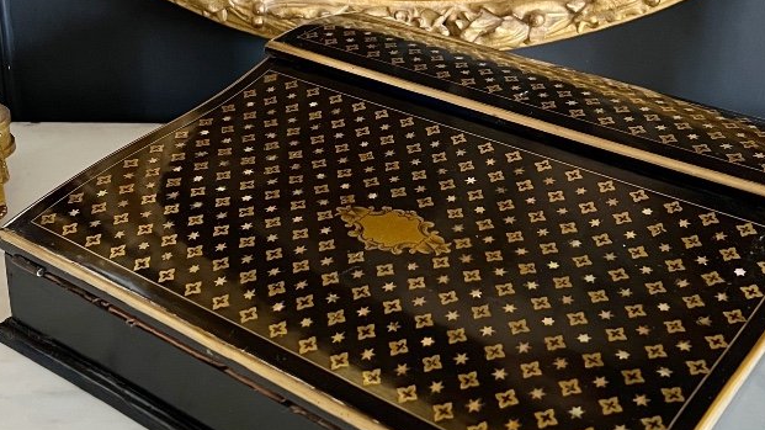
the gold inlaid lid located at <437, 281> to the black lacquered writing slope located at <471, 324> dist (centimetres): 3.0
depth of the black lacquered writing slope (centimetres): 53.8
